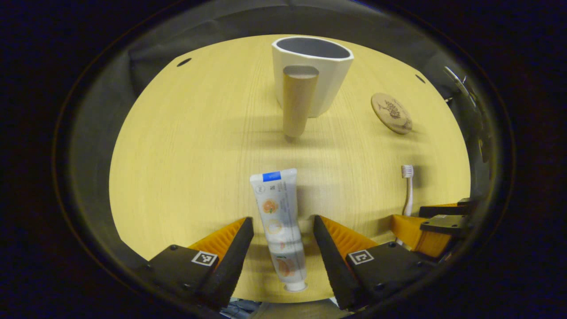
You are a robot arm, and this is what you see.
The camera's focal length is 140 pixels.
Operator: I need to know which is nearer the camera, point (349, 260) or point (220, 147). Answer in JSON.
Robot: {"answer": "point (349, 260)"}
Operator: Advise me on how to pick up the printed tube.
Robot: Grip it gently, without squeezing hard.
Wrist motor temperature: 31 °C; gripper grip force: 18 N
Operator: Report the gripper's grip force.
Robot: The gripper's grip force is 18 N.
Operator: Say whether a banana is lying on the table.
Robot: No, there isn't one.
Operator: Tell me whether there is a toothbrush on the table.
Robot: Yes, there is.
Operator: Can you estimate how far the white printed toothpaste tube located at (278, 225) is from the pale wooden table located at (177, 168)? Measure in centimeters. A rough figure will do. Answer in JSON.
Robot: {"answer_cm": 18}
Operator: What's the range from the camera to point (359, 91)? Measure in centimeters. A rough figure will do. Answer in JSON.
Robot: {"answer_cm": 21}
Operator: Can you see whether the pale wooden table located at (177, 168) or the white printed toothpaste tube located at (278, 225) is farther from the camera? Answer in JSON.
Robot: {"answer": "pale wooden table"}
